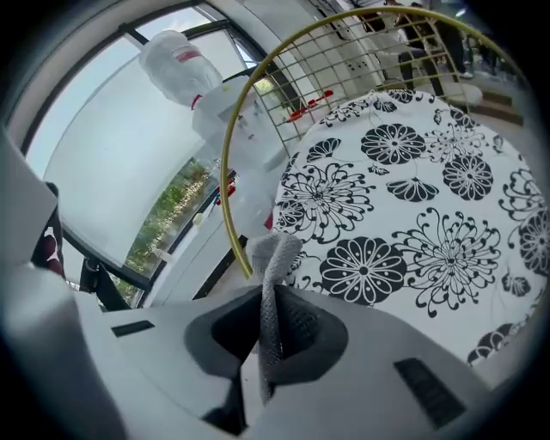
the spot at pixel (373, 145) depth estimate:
167 mm
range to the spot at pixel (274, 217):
211 mm
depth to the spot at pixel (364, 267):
123 mm
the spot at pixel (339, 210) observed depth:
174 mm
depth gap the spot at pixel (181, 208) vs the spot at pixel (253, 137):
526 mm
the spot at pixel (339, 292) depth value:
120 mm
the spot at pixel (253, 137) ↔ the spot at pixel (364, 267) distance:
649 mm
